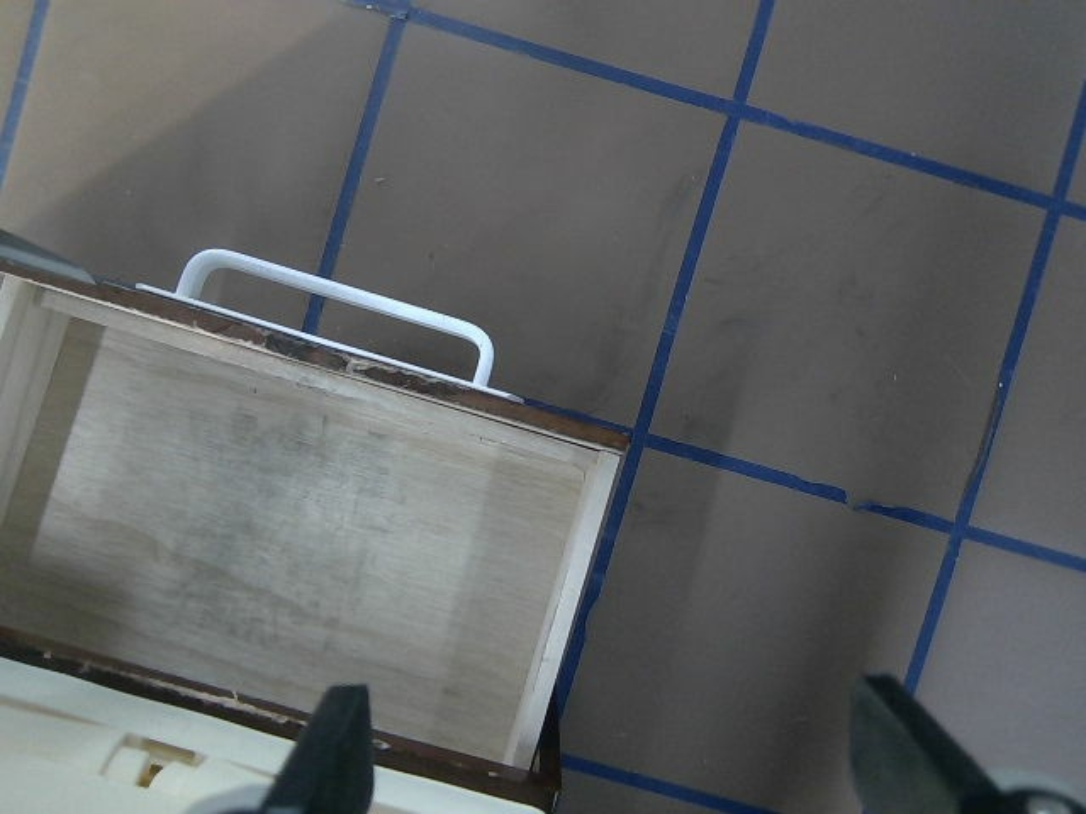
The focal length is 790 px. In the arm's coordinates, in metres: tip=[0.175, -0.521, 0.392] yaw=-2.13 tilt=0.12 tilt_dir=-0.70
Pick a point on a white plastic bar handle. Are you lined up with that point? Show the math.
White plastic bar handle: at (209, 262)
Spot straight below the gripper: (565, 521)
Gap right in the picture ≈ -0.180 m
Gap up in the picture ≈ 0.142 m
Picture right, in the arm's axes = (cos(yaw), sin(yaw)) = (cos(-2.13), sin(-2.13)) = (-0.531, -0.848)
Picture up, in the arm's axes = (-sin(yaw), cos(yaw)) = (0.848, -0.531)
Move = gap right * picture right + gap up * picture up = -0.180 * (-0.531, -0.848) + 0.142 * (0.848, -0.531) = (0.216, 0.077) m
Target = tip + move = (0.175, -0.521) + (0.216, 0.077) = (0.391, -0.444) m
Length of the move = sqrt(0.216^2 + 0.077^2) = 0.229 m
Lined up (within 0.02 m)? 0.229 >= 0.02, so no
